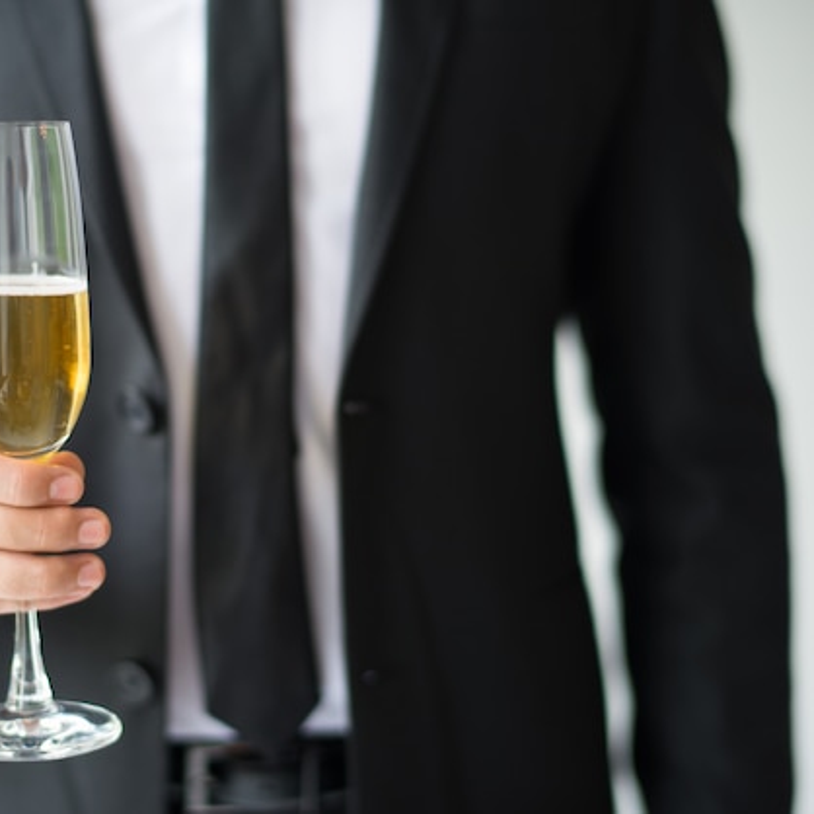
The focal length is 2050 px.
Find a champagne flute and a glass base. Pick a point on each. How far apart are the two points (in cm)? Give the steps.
Champagne flute: at (16, 372), depth ≈ 68.3 cm
Glass base: at (30, 731), depth ≈ 71.8 cm
Difference in the image plane ≈ 12.5 cm
Depth difference = 71.8 - 68.3 = 3.5 cm
Distance = √(difference in the image plane² + depth difference²) = √(12.5² + 3.5²) = 13.0 cm
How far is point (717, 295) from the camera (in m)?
0.893
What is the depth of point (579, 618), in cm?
90.7
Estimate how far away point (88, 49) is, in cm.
83.4
